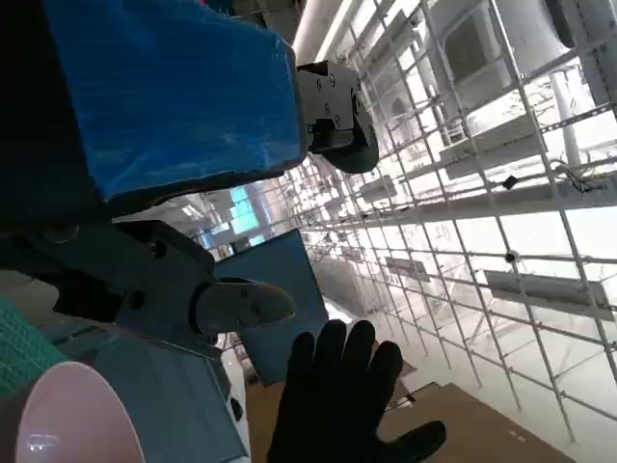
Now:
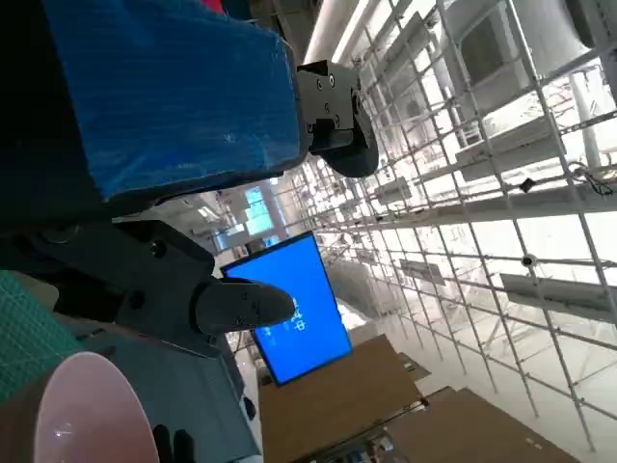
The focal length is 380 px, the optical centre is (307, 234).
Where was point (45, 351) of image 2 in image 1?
[19, 357]
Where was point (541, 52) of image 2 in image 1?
[523, 52]
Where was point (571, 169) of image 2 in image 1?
[552, 166]
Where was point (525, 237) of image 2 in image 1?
[508, 234]
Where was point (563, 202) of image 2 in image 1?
[545, 199]
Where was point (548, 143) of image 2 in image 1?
[529, 141]
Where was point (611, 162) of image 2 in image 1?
[590, 160]
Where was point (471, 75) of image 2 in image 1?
[455, 74]
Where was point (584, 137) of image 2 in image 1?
[565, 135]
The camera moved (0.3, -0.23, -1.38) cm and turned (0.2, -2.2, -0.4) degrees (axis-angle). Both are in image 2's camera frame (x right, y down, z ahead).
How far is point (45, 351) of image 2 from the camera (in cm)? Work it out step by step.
Match in image 1: (19, 357)
Lens distortion: small
Corrected for the turn = (19, 357) rotated by (-0.2, 2.2, 0.4) degrees = (40, 353)
Disparity in x = 40 − 45 = -5 px, too small to triangulate
Depth ≈ 44.2 cm
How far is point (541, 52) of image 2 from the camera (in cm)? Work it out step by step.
Match in image 1: (523, 52)
Lens distortion: small
Corrected for the turn = (523, 52) rotated by (-0.2, 2.2, 0.4) degrees = (544, 51)
Disparity in x = 544 − 541 = 3 px, too small to triangulate
Depth ≈ 244.9 cm
